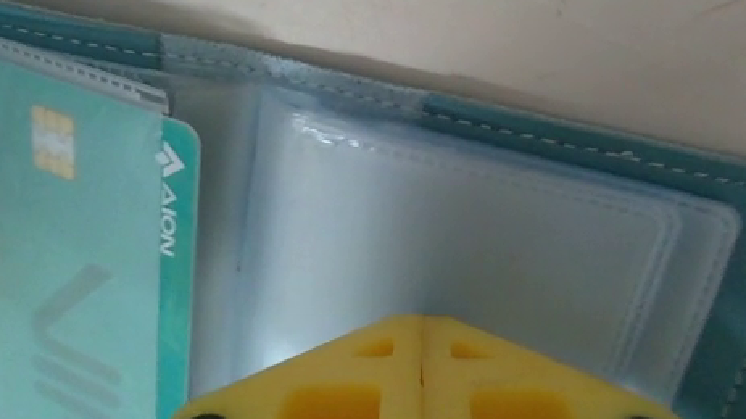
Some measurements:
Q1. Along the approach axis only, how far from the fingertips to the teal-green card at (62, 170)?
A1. 15 mm.

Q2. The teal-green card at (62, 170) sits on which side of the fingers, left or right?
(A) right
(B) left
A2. B

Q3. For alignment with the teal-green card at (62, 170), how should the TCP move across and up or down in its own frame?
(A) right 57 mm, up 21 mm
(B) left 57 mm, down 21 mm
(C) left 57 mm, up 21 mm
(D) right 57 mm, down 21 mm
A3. C

